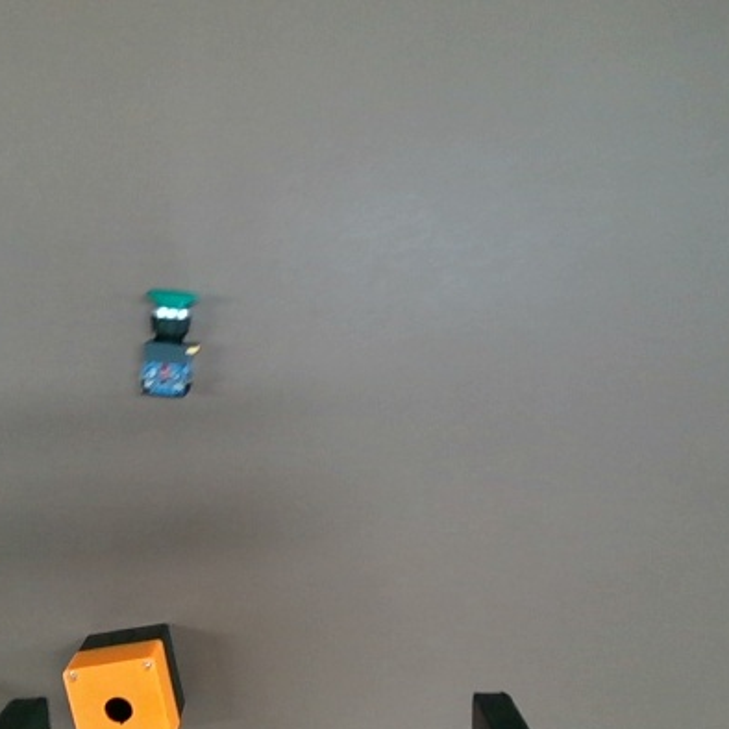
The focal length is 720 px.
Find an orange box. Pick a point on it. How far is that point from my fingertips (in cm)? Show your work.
Where the fingertips would meet: pixel (262, 707), depth ≈ 16.4 cm
Orange box: pixel (123, 683), depth ≈ 54.9 cm
Ahead = object depth − fingertip depth = 54.9 − 16.4 = 38.5 cm
Right of the fingertips ≈ -13.3 cm
Down from the fingertips ≈ 12.2 cm
Distance = √(ahead² + right² + down²) = √(38.5² + (-13.3)² + 12.2²) = 42.5 cm
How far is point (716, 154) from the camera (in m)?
0.539
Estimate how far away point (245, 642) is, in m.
0.612
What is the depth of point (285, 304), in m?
0.559
